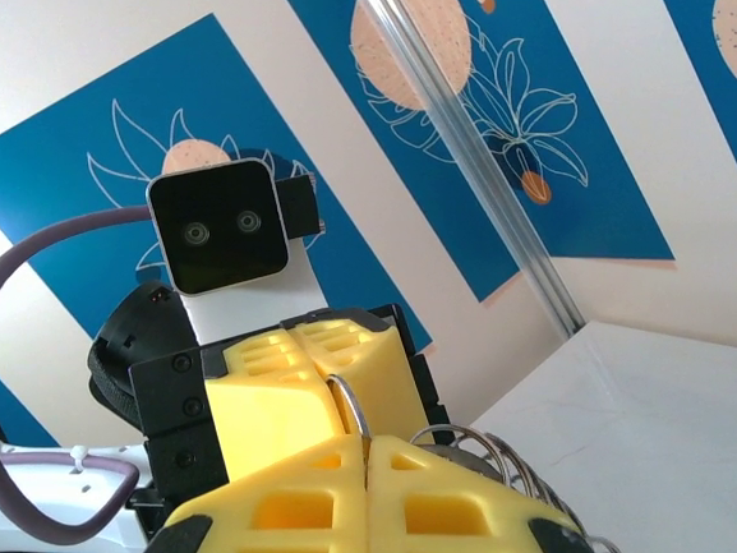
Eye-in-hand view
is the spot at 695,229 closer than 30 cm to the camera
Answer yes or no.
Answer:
No
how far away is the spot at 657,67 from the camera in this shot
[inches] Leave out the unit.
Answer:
20
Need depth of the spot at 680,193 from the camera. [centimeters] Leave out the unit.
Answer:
57
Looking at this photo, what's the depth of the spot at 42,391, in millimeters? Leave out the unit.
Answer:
681
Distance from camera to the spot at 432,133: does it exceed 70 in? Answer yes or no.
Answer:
No
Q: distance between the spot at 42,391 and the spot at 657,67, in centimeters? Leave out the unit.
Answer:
84
